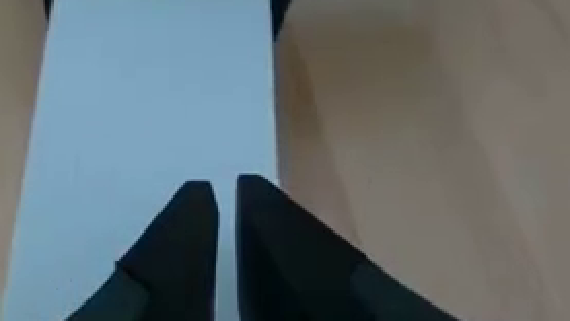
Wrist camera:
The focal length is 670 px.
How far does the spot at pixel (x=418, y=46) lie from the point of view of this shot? About 22.0 centimeters
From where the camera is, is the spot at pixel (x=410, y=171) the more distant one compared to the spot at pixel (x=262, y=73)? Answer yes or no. Yes
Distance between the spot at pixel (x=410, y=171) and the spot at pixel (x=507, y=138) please About 3.2 centimeters
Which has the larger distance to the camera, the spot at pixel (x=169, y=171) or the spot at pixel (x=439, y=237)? The spot at pixel (x=439, y=237)
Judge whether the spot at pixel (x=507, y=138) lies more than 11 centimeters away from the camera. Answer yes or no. Yes
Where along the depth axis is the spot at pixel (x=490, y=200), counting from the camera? About 19.6 centimeters
